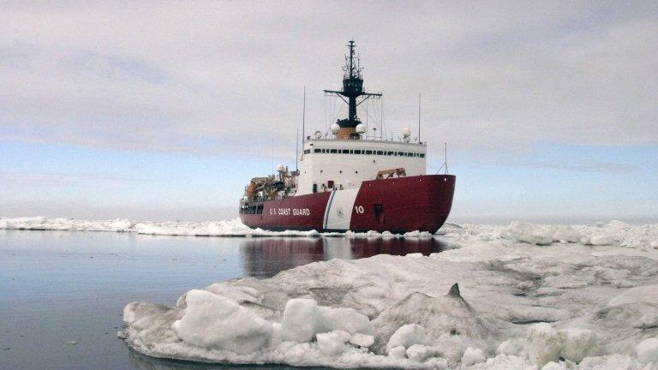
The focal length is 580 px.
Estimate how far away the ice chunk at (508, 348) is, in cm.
761.7
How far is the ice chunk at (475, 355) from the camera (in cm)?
737.9
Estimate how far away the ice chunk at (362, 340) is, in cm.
803.1
